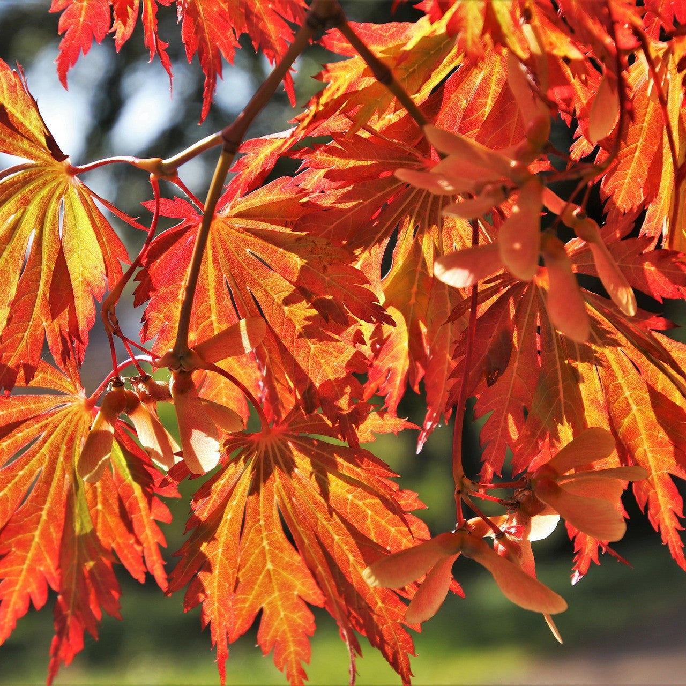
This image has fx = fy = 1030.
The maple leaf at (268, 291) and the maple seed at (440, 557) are 0.097 m apart.
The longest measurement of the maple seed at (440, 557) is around 0.044 m.
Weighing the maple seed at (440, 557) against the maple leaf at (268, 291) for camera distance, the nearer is the maple seed.
